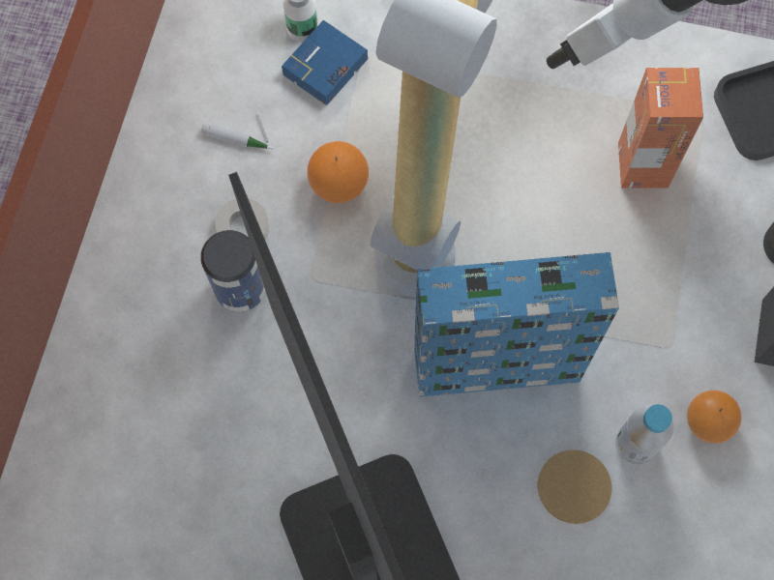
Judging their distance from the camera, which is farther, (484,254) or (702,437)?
(484,254)

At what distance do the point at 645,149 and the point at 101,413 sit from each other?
745 millimetres

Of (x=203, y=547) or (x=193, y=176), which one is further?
(x=193, y=176)

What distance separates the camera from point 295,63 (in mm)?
1650

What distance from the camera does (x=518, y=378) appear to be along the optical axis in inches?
58.35

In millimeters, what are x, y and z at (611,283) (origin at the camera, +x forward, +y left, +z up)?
(1258, -230, 6)

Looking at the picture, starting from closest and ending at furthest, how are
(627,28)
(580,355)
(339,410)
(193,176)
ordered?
(627,28) < (580,355) < (339,410) < (193,176)

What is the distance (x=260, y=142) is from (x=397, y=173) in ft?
1.146

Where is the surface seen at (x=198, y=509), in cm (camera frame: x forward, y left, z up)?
(148.2, 22.7, -26.5)

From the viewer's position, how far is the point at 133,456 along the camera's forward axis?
1504mm

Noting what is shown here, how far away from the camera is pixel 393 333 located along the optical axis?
1.552 metres

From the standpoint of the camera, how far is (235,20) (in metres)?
1.704

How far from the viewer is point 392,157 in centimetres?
163.2

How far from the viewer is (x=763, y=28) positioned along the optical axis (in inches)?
99.09

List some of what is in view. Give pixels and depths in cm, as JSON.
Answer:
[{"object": "coaster", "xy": [575, 486], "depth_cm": 148.2}, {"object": "box", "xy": [511, 322], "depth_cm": 126.4}]

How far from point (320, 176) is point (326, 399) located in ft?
1.958

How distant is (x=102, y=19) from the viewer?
1495mm

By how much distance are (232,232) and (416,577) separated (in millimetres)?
462
